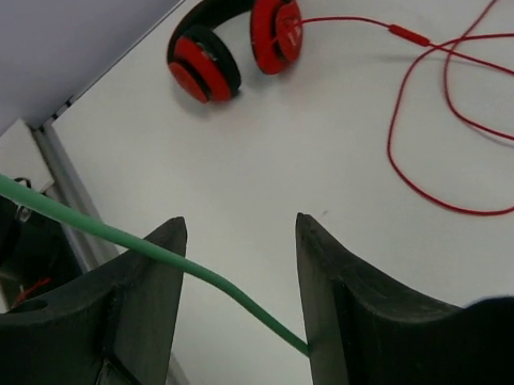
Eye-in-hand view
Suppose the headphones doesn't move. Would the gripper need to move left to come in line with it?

Yes.

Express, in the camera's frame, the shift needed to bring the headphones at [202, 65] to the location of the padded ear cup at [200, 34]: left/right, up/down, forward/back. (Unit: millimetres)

Left 3 mm, up 35 mm, forward 6 mm.

